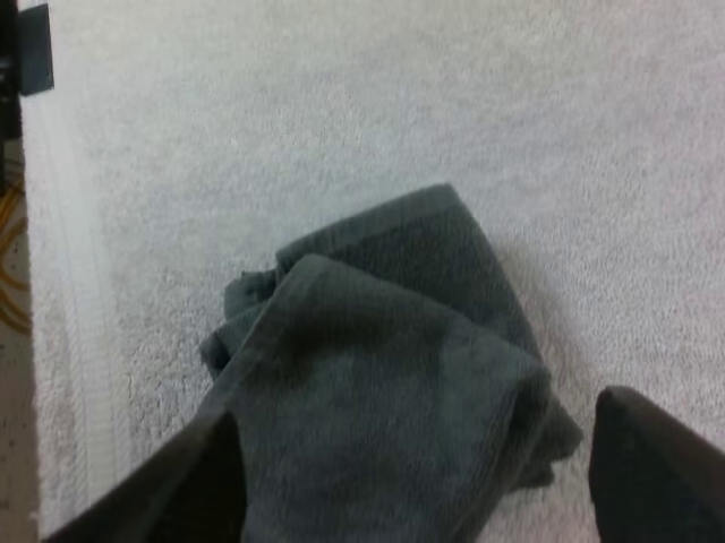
Can you tell me whether the point at (412, 321) or the point at (150, 230) is closer to the camera? point at (412, 321)
distance camera the point at (530, 482)
I need it in mm. 336
Can you tell how far the point at (83, 311) is from the camera, in mm? 392
So how far away from us is the point at (617, 364) in this picture, in mm? 354
Please determine how far apart the point at (671, 137) and the point at (150, 230) are. I need it in mm. 297
How far are the point at (530, 482) and the point at (617, 364) from each other, in mm? 76
